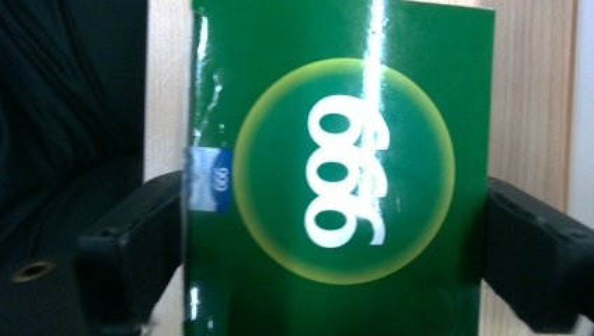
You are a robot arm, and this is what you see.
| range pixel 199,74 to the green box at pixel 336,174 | 4.1 cm. |
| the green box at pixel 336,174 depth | 7.6 cm. |
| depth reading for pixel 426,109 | 7.6 cm. |
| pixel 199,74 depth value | 7.2 cm. |
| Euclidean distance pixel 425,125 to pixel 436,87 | 1.0 cm. |
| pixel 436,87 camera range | 7.6 cm. |
